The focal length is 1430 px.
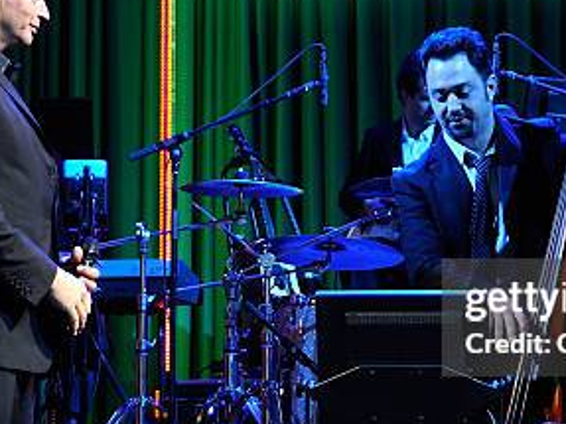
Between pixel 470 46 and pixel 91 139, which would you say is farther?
pixel 91 139

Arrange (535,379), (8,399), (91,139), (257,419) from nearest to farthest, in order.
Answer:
(8,399), (535,379), (257,419), (91,139)

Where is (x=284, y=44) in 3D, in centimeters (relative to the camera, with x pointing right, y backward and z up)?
(1, -784, 92)

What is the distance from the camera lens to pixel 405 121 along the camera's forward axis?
6.78 m

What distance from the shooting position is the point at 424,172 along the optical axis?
4.36m

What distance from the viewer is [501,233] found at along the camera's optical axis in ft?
13.7

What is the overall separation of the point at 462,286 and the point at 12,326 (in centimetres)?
146

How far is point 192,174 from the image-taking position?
7915 mm

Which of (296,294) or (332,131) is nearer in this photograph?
(296,294)

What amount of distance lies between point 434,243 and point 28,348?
1.49 metres

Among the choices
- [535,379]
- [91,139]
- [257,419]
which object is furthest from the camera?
[91,139]

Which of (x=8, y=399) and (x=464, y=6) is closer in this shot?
(x=8, y=399)

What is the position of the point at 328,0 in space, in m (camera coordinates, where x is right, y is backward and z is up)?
(0.25, -7.80, 1.16)

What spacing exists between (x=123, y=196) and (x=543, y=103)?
8.38 ft

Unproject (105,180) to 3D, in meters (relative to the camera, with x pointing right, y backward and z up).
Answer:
(-0.87, -7.03, 0.16)

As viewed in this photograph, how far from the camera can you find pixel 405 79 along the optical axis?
6680mm

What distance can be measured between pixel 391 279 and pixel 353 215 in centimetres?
64

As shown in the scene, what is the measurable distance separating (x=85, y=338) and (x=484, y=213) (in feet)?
11.2

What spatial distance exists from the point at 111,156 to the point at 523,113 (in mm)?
2333

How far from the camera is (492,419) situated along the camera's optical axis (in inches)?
160

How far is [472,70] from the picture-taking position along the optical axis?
4.28m

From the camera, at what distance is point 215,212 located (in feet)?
25.7

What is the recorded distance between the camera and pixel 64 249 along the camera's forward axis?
6.52 meters
